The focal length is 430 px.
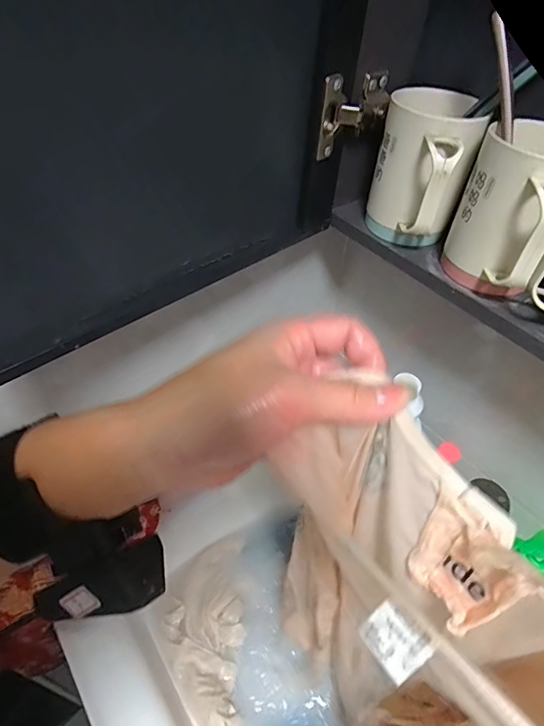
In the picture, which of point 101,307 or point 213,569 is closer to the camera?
point 101,307

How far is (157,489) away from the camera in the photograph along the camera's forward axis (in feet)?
0.626

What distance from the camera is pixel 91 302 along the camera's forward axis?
1.004ft

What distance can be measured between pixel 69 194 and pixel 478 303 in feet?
0.991

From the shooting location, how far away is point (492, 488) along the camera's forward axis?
44.9cm

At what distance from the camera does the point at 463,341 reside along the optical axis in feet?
1.789

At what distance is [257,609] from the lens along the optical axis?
0.533 metres

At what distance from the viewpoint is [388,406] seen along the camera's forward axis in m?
0.187

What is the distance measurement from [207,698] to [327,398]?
0.449m

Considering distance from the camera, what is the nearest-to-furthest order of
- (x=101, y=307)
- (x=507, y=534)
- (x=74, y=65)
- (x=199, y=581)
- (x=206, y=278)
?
(x=74, y=65) < (x=507, y=534) < (x=101, y=307) < (x=206, y=278) < (x=199, y=581)

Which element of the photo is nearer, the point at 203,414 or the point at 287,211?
the point at 203,414

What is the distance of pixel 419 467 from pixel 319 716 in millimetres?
409

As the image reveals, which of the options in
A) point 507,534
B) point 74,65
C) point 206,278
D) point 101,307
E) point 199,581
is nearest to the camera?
point 74,65

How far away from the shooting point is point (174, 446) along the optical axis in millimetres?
169

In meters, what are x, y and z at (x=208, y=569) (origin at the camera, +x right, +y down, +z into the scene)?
(-0.081, 0.265, 0.557)

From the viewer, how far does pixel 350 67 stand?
332mm

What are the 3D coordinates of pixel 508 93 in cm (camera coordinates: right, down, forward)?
(16.6, -18.9, 30.4)

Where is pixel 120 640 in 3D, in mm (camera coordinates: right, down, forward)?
(-172, 315, 492)

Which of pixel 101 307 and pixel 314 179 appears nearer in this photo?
pixel 101 307

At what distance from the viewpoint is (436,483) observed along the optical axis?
219 millimetres

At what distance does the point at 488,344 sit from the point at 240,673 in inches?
18.95

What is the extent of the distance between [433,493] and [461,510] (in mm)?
15

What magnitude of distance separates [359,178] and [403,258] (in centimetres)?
10.6
